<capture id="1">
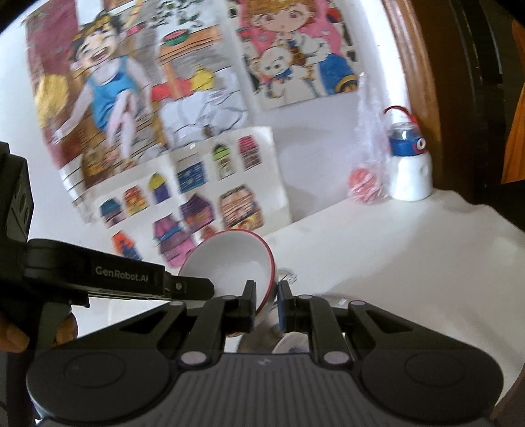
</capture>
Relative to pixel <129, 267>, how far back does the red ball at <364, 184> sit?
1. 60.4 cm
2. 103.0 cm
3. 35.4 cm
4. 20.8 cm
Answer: 3.
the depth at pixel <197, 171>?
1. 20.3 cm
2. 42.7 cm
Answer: 2.
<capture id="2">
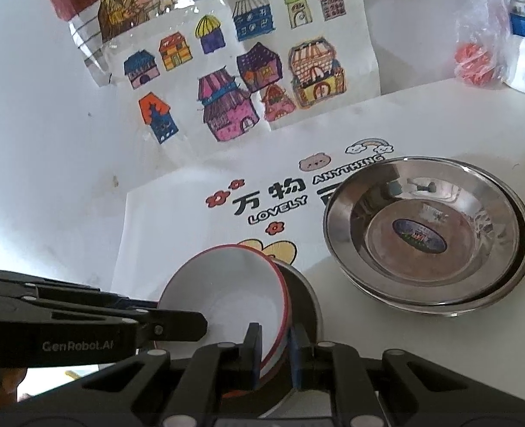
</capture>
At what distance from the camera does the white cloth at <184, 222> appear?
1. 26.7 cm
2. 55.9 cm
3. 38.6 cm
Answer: 3.
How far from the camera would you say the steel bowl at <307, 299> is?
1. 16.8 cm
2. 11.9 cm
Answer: 1.
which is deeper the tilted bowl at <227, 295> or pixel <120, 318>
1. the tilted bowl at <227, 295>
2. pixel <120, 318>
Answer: 1.
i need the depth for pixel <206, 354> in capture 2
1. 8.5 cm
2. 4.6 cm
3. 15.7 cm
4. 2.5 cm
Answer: 1.
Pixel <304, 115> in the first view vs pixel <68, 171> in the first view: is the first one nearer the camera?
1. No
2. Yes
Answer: 1.
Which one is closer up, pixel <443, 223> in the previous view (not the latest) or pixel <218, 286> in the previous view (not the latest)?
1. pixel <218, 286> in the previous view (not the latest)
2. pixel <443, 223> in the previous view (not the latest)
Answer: 1.
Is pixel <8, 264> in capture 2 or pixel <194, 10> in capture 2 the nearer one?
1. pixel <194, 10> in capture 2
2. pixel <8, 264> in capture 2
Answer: 1.
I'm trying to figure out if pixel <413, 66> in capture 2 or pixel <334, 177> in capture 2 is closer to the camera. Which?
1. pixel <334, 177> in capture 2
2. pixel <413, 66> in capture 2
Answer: 1.
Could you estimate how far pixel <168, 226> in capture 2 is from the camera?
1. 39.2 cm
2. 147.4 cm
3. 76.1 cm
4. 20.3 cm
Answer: 1.
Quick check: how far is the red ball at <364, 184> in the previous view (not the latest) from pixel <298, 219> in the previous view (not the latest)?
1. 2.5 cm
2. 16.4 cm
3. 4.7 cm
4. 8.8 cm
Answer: 2.
